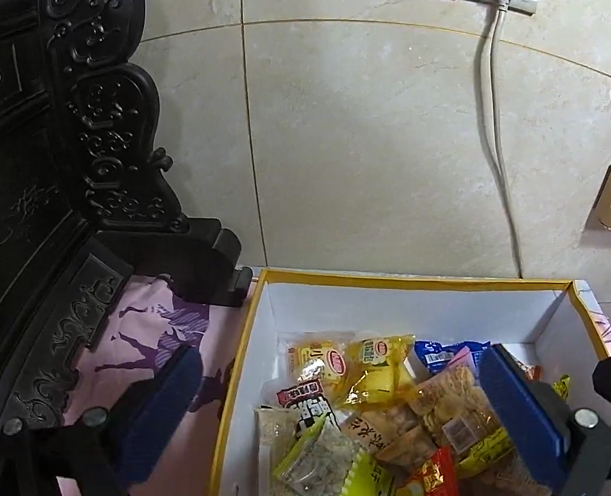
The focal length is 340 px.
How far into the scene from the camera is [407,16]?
0.267 m

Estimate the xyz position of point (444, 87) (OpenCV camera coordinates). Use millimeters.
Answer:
(143, -171, 307)

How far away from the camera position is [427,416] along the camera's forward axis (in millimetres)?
272

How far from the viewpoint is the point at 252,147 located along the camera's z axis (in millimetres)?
387

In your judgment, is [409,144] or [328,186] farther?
[328,186]

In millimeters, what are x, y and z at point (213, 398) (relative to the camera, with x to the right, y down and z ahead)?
(-103, 162, 334)

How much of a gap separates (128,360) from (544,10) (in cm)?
62.9

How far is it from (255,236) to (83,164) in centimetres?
25.4

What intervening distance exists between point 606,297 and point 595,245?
17.3 centimetres

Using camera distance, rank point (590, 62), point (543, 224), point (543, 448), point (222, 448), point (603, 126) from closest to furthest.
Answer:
point (543, 448), point (222, 448), point (590, 62), point (603, 126), point (543, 224)

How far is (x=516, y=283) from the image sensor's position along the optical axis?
0.932 feet

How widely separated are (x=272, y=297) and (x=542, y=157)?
360mm

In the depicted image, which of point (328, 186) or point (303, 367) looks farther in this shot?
point (328, 186)

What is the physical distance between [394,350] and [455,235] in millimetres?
205

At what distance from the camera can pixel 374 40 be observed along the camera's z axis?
0.949 ft

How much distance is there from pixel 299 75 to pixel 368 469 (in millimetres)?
380

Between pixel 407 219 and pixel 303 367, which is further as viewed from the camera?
pixel 407 219

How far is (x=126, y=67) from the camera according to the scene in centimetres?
25.4

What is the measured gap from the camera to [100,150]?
31.4 centimetres

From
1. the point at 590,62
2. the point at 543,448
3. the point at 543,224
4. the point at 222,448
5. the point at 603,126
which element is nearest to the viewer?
the point at 543,448

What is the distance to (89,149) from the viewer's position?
1.026ft

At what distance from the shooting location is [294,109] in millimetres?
350

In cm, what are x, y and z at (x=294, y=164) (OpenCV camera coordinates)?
(-1.3, -9.9, 39.4)
